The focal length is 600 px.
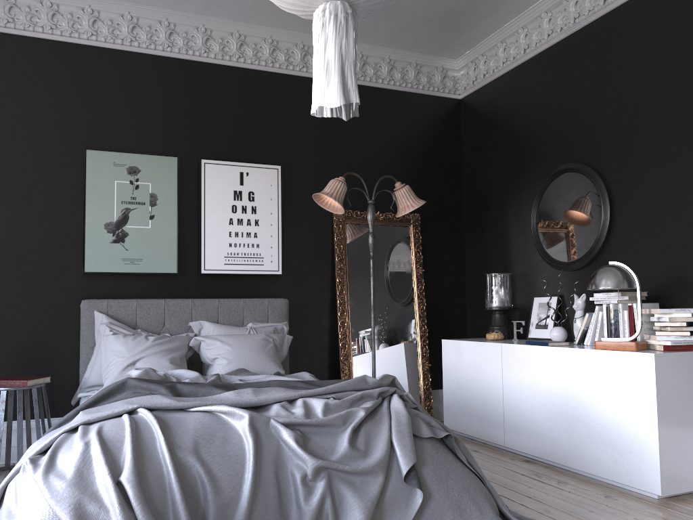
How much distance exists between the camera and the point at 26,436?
4840 millimetres

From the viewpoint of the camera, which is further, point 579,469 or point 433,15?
point 433,15

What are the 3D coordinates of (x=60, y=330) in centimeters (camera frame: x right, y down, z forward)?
(-239, 48, 501)

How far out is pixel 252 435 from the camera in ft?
9.33

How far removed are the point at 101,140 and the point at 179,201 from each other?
2.73ft

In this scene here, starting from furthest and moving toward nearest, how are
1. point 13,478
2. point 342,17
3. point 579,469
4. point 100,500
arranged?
point 579,469 → point 13,478 → point 100,500 → point 342,17

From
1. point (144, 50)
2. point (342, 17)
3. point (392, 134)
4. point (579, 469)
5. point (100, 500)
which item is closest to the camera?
point (342, 17)

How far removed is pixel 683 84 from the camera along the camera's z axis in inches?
165

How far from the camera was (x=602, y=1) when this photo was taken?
4.78 metres

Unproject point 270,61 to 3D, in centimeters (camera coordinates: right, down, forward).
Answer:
(-74, -204, 582)

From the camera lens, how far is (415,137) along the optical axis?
6.47 metres

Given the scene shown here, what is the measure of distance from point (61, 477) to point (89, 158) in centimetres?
335

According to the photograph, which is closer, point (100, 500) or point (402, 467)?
point (100, 500)

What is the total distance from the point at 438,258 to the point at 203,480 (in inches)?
169

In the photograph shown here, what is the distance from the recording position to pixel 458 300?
6.54 metres

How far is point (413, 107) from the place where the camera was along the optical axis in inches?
255

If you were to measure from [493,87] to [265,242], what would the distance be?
2839mm

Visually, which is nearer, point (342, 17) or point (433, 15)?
point (342, 17)

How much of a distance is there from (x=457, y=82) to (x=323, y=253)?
8.24 feet

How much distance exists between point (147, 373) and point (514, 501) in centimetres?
240

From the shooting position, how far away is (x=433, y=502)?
2.96 meters

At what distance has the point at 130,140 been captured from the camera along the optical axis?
210 inches

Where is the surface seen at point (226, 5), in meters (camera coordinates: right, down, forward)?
(-1.07, -2.38, 5.35)
